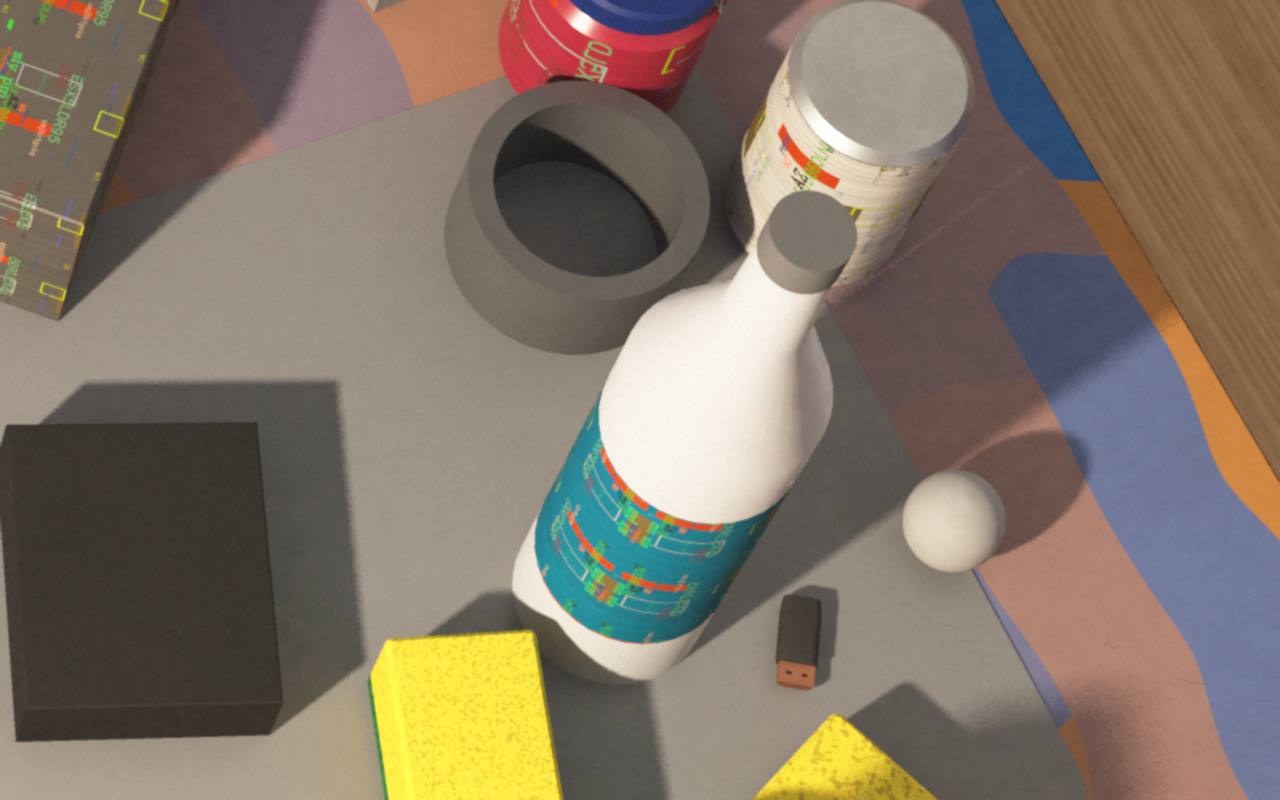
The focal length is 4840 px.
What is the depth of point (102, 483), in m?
1.785
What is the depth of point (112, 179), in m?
1.879
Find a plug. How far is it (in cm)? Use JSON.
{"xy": [798, 641], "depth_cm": 185.1}
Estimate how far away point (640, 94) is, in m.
1.903
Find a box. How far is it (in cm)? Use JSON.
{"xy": [138, 581], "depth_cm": 177.1}
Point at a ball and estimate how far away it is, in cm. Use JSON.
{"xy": [954, 521], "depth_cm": 185.6}
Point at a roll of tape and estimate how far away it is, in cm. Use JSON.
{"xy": [606, 147], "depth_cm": 191.3}
